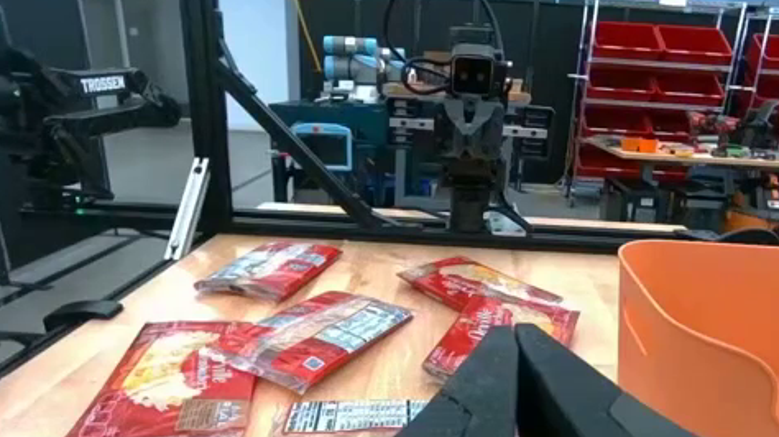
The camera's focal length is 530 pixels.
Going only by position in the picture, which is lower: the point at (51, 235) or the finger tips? the finger tips
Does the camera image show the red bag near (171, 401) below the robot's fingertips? yes
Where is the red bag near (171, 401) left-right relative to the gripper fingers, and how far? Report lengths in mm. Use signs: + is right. -208
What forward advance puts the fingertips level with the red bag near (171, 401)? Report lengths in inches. 8.2
